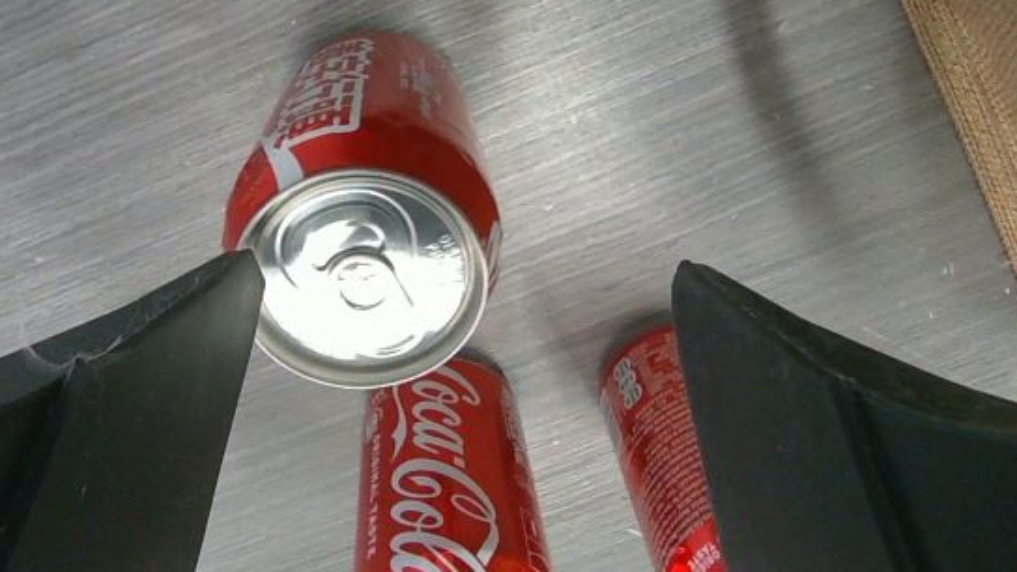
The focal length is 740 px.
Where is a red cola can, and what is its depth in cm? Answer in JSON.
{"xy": [451, 557], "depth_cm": 21.1}
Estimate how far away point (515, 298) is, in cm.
29.6
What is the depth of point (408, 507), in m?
0.228
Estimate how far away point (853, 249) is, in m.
0.301
